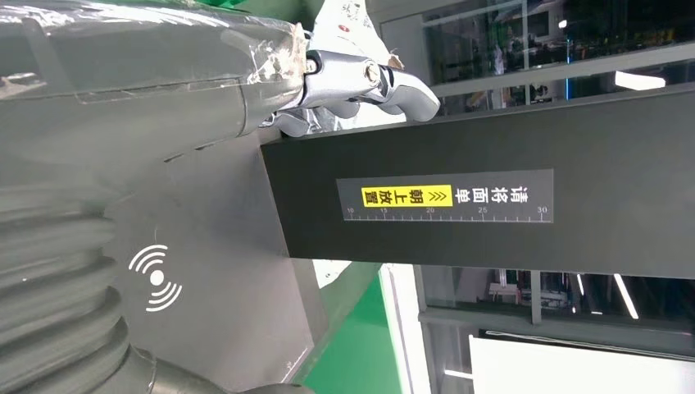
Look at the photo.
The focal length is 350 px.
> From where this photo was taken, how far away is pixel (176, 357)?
about 312 millimeters
